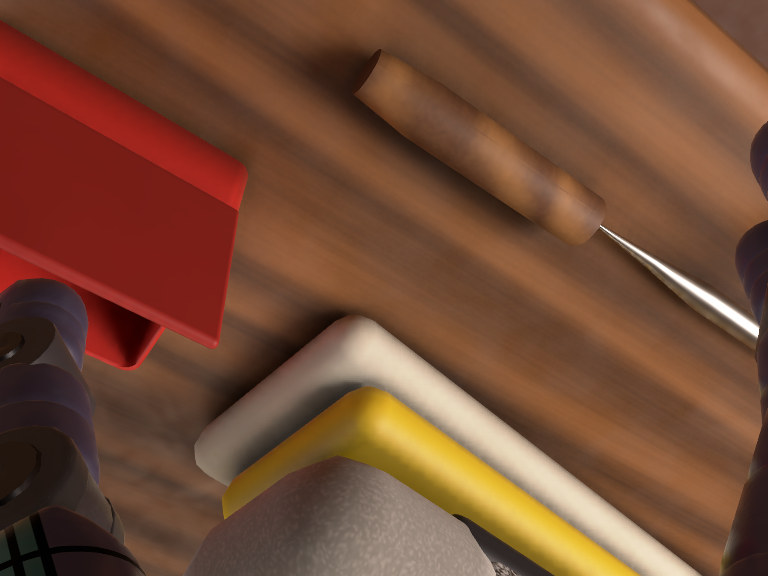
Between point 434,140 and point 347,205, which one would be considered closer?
point 434,140

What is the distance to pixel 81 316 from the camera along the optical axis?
95mm

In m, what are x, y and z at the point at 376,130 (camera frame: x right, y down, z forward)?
(-0.004, -0.074, 0.335)

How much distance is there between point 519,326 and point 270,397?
14.6 centimetres

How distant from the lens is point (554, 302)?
1.302ft

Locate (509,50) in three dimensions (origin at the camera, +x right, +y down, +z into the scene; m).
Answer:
(0.055, -0.105, 0.315)

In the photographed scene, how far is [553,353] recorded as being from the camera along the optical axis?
1.374 feet

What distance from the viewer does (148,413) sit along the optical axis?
0.440m

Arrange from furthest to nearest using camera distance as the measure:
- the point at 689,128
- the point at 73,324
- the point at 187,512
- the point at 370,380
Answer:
the point at 187,512 → the point at 370,380 → the point at 689,128 → the point at 73,324

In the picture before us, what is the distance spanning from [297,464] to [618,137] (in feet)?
0.756

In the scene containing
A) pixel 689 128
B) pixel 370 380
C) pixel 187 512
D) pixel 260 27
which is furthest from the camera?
pixel 187 512

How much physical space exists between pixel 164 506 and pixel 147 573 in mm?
84

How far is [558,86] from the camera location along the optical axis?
32.5cm

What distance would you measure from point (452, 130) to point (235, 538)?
0.202m

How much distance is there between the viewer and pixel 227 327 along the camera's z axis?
402 millimetres

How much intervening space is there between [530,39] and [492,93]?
2.8 centimetres

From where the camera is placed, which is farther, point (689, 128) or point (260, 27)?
point (689, 128)

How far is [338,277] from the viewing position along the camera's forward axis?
0.384 m

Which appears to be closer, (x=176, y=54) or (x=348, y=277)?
(x=176, y=54)

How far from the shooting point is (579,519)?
0.458 m

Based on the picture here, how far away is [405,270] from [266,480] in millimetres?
136

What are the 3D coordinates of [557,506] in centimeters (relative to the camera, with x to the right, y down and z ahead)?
(10.9, 13.7, 44.9)

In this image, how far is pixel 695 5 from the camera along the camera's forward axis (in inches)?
12.61
